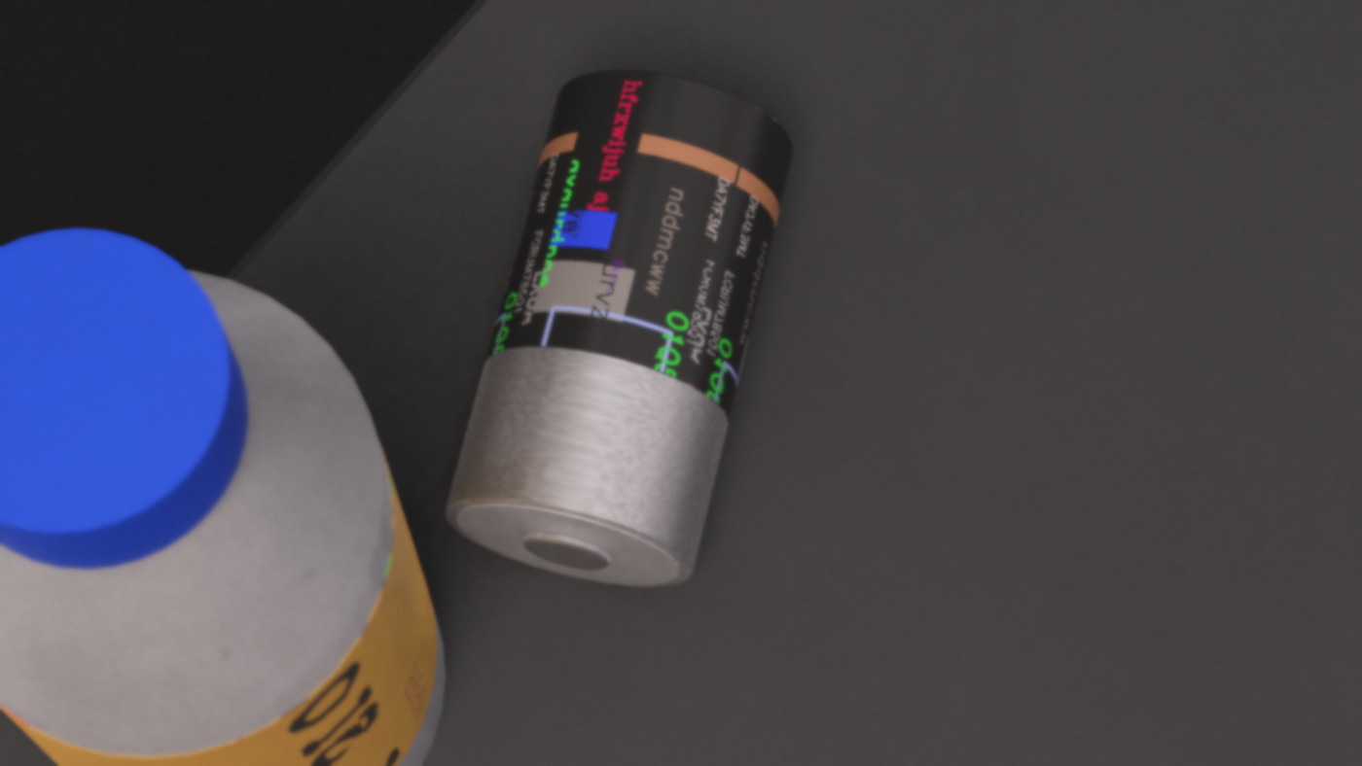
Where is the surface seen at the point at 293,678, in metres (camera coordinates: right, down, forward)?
(-0.040, 0.031, 0.310)

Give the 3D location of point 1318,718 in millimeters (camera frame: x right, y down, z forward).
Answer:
(85, 45, 394)

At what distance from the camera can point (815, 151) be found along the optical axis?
0.420 meters

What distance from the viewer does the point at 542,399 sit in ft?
1.230

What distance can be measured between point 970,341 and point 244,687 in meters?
0.141

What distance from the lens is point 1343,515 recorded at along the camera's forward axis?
403 millimetres

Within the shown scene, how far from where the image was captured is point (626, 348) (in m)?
0.376

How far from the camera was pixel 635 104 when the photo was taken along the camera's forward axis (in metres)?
0.387

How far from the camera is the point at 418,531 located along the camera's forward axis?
40.3 centimetres

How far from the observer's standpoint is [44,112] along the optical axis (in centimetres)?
82.5

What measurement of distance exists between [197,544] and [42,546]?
0.018 m

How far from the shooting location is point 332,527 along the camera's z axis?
12.02 inches

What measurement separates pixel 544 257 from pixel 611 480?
0.033 metres

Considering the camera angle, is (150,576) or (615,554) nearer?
(150,576)

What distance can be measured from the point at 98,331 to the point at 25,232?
60.3 centimetres

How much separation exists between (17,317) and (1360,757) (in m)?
0.198

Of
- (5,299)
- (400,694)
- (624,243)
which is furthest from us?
(624,243)

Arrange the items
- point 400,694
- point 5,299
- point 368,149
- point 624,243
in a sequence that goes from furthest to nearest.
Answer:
point 368,149
point 624,243
point 400,694
point 5,299

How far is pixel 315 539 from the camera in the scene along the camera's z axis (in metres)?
0.303

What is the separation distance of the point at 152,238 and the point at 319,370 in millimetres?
648

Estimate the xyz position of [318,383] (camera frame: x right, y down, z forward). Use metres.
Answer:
(-0.038, 0.000, 0.310)

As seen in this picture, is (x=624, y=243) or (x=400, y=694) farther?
(x=624, y=243)

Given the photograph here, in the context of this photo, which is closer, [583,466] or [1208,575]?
[583,466]
